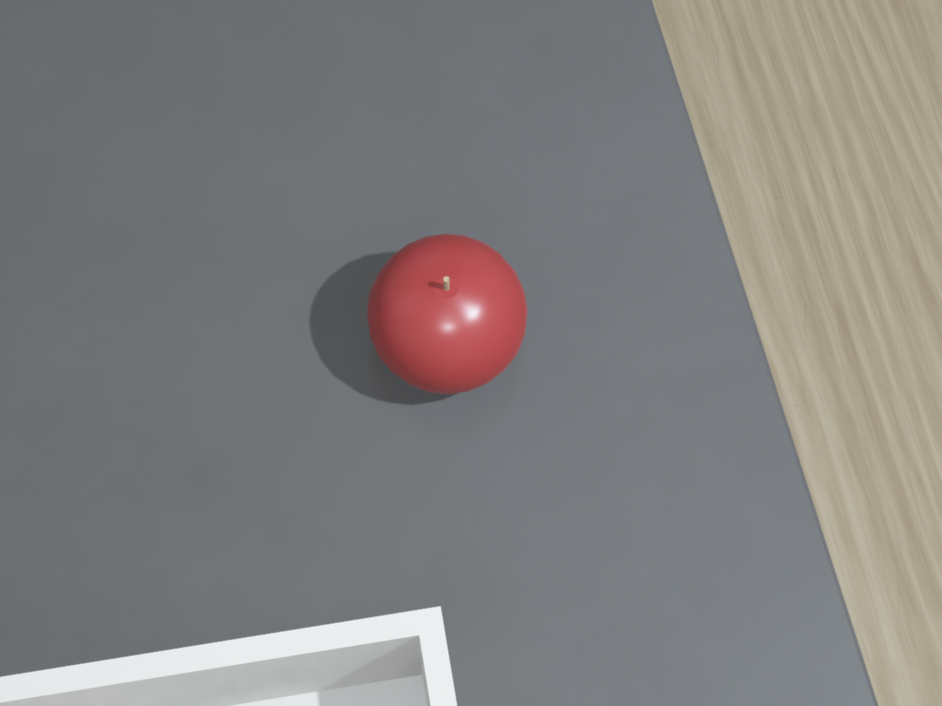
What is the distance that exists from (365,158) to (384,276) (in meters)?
0.093

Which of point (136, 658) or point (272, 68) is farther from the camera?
point (272, 68)

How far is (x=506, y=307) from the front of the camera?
3.700ft

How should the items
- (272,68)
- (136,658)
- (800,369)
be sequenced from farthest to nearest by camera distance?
1. (800,369)
2. (272,68)
3. (136,658)

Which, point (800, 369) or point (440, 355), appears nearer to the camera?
point (440, 355)

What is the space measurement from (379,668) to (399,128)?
10.20 inches

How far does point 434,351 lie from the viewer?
112.1 cm

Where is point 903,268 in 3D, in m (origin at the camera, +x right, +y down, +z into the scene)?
(0.316, -0.062, 1.945)

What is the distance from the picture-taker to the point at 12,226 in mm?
1198

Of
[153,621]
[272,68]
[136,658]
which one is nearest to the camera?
[136,658]

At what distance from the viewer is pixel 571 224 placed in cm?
119.9

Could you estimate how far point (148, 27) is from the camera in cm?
123.2

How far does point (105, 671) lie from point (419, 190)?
0.913 feet

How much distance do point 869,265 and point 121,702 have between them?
987 mm

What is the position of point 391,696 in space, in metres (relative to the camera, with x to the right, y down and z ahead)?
(-0.034, 0.145, 1.124)

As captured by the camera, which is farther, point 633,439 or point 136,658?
point 633,439

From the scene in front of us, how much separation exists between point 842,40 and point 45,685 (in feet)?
3.665

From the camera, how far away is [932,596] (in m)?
1.863

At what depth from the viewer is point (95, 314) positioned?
118.4 cm

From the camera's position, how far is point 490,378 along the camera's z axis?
1.142m

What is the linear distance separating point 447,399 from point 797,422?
0.775 metres

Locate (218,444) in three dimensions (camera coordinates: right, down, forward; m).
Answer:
(-0.110, 0.040, 1.164)

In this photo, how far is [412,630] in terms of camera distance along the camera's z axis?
1.060 meters
